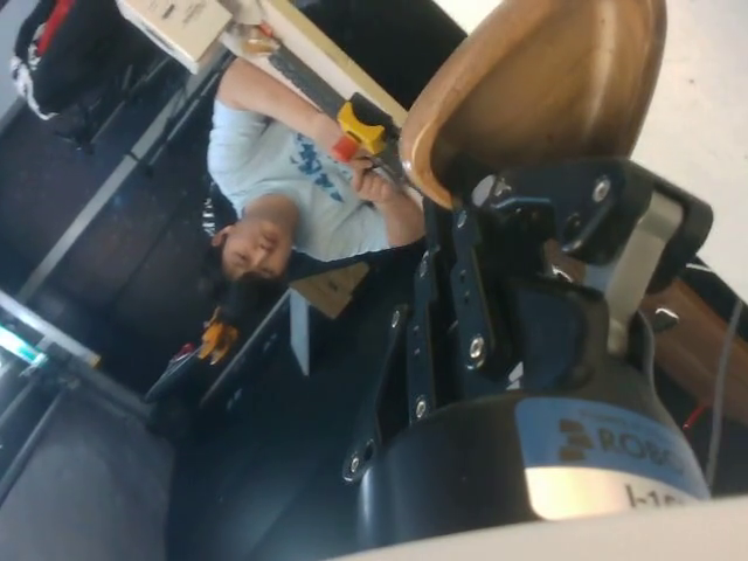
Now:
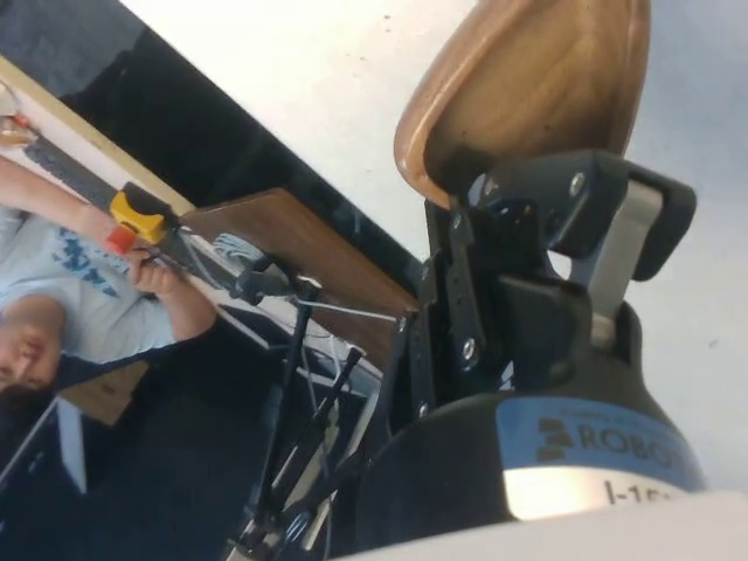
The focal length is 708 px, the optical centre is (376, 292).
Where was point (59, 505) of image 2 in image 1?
[285, 382]
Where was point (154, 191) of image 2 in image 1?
[378, 102]
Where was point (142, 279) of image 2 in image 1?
[363, 188]
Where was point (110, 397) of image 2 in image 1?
[334, 294]
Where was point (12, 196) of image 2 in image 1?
[258, 102]
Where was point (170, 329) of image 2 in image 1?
[385, 235]
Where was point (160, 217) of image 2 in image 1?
[381, 128]
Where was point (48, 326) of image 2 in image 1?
[283, 223]
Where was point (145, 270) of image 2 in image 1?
[366, 179]
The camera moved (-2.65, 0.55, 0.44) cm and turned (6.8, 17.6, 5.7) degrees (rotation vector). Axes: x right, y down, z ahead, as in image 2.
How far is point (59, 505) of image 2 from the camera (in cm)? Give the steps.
Same point in image 1: (285, 382)
Lens distortion: small
With the camera's turn undone = (285, 382) rotated by (-6.8, -17.6, -5.7) degrees = (57, 504)
Shift in x = 57 - 59 = -2 px, too small to triangulate
Estimated depth: about 300.1 cm
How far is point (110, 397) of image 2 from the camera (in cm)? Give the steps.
Same point in image 1: (334, 294)
Lens distortion: small
With the camera's turn undone = (334, 294) rotated by (-6.8, -17.6, -5.7) degrees = (108, 398)
Shift in x = 108 - 110 = -2 px, too small to triangulate
Estimated depth: about 287.1 cm
